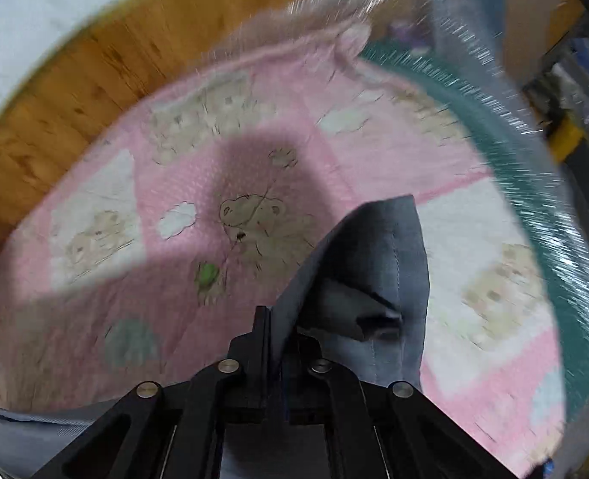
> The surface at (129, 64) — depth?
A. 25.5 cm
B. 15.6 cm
A.
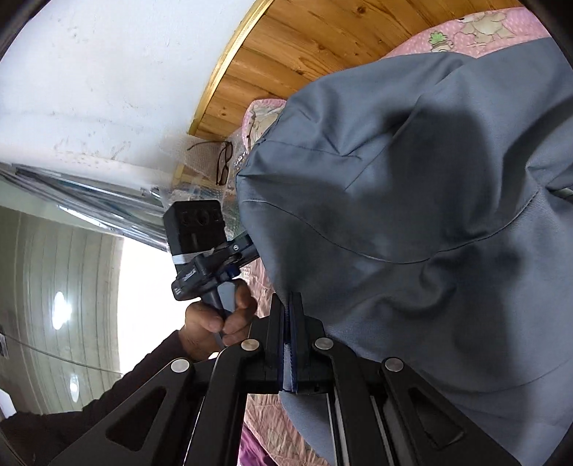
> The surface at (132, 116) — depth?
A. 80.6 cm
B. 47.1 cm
B.
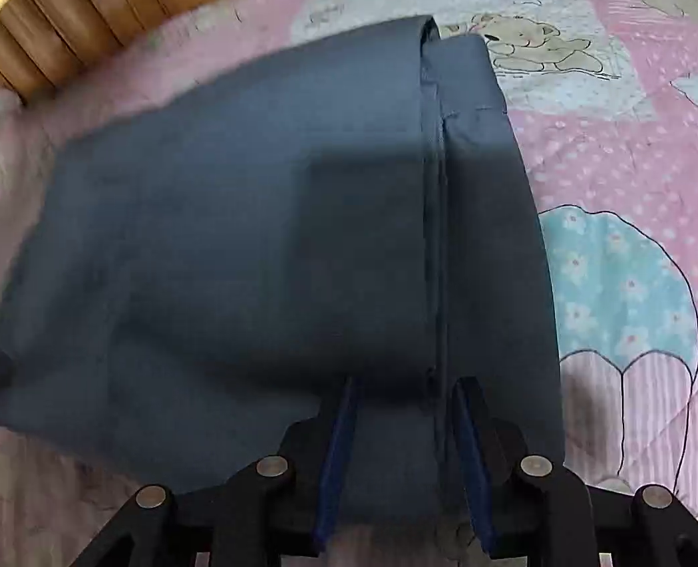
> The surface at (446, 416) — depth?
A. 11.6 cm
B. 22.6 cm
A.
